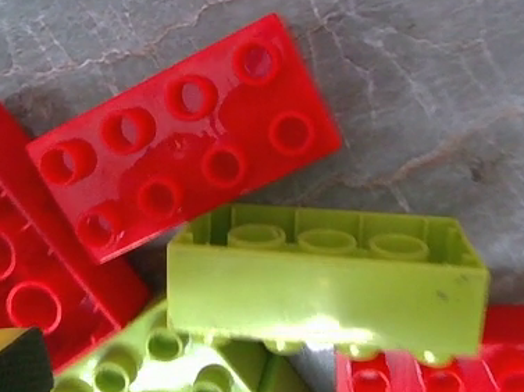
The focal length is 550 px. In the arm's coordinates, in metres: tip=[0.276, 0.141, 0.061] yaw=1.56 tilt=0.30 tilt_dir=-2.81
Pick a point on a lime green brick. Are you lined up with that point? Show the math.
Lime green brick: at (327, 280)
Spot straight below the gripper: (321, 311)
Offset right in the image ≈ 0.001 m
Offset up in the image ≈ 0.007 m
Image right, in the arm's axes = (cos(yaw), sin(yaw)) = (cos(1.56), sin(1.56)) = (0.011, 1.000)
Image up, in the arm's axes = (-sin(yaw), cos(yaw)) = (-1.000, 0.011)
Move = offset right · image right + offset up · image up = 0.001 · (0.011, 1.000) + 0.007 · (-1.000, 0.011) = (-0.007, 0.001) m
New position = tip + move = (0.276, 0.141) + (-0.007, 0.001) = (0.269, 0.142) m
Length of the move = √((-0.007)² + 0.001²) = 0.007 m
Lined up (within 0.02 m)? 0.007 < 0.02, so yes
